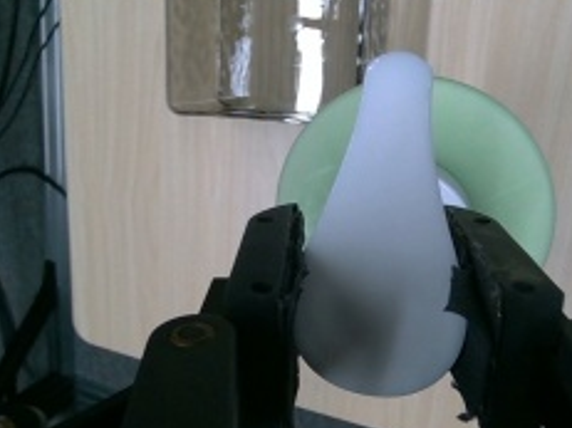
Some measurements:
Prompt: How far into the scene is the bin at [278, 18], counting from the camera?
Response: The z-distance from the camera to the bin at [278, 18] is 18.1 in.

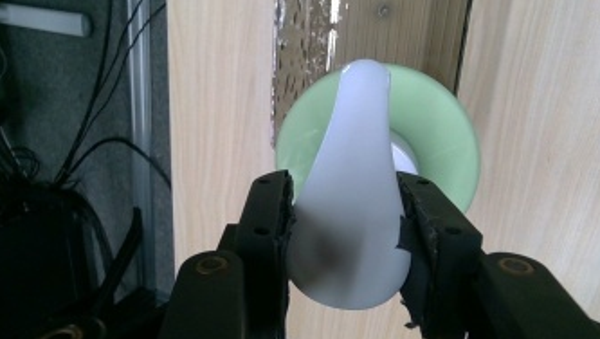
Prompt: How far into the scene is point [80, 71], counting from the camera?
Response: The z-distance from the camera to point [80, 71] is 55.3 in.

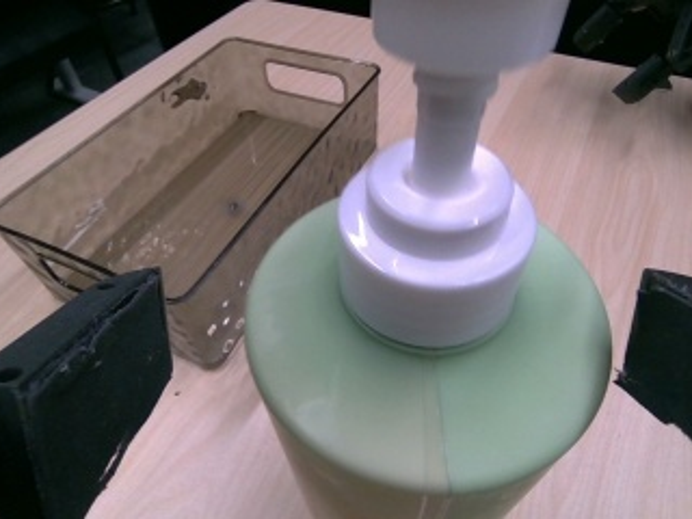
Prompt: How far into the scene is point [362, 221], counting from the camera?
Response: The z-distance from the camera to point [362, 221] is 3.2 in.

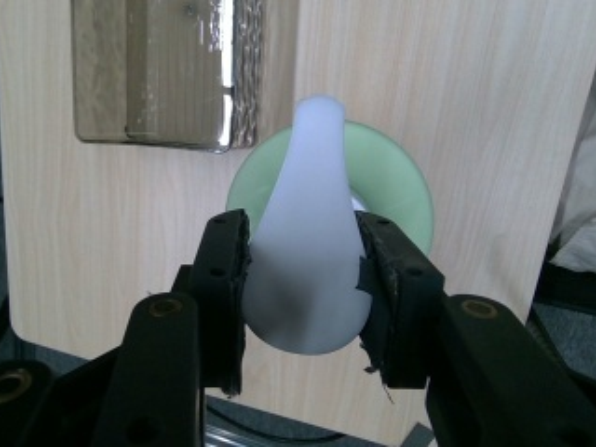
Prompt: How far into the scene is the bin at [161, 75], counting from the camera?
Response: The z-distance from the camera to the bin at [161, 75] is 16.0 in.

